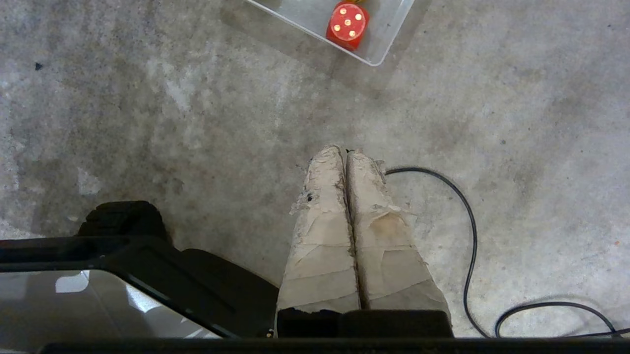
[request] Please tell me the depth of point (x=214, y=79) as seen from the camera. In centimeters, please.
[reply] 48.7
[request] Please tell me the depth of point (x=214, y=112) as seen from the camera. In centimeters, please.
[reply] 49.9
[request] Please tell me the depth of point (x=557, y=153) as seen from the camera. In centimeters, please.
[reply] 48.5
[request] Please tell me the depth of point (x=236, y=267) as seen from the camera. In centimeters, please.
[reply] 53.8
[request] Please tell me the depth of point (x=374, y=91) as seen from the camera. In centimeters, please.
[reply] 47.8
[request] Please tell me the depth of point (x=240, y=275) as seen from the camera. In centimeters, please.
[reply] 51.9
